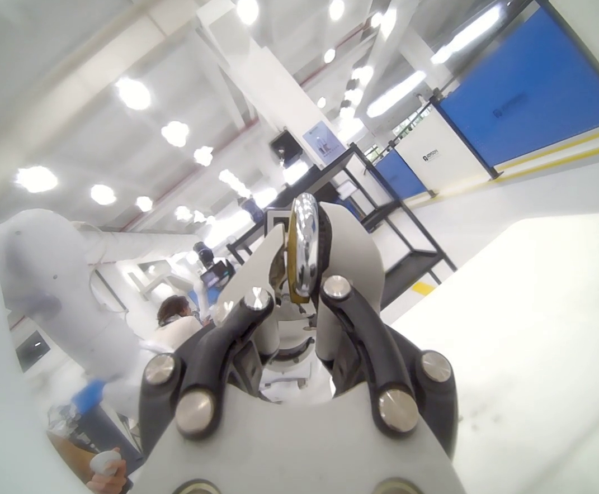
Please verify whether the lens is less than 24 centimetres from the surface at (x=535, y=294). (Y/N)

N

